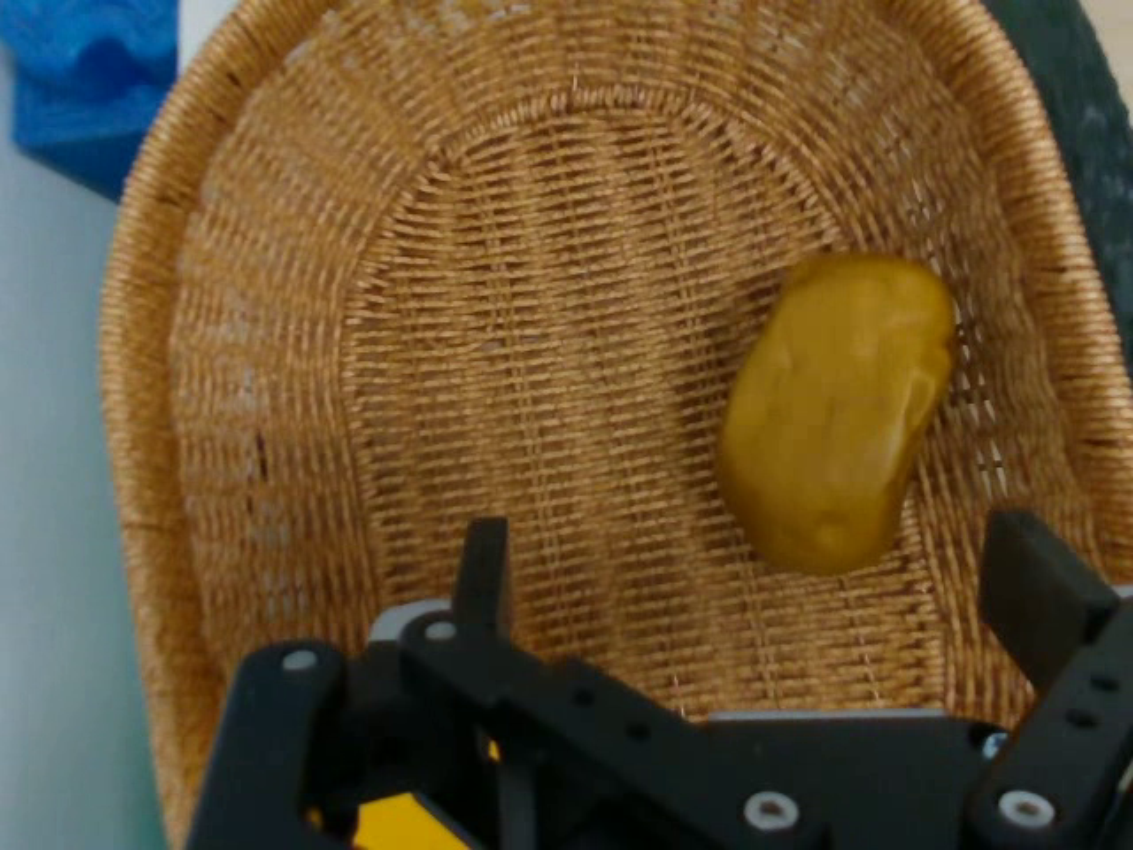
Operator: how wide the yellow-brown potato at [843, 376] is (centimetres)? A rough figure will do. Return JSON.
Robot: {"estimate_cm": 5}
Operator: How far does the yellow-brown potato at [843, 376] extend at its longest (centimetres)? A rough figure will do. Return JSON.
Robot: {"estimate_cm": 9}
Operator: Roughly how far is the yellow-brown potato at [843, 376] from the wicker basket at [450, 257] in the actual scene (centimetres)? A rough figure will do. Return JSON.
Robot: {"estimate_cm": 14}
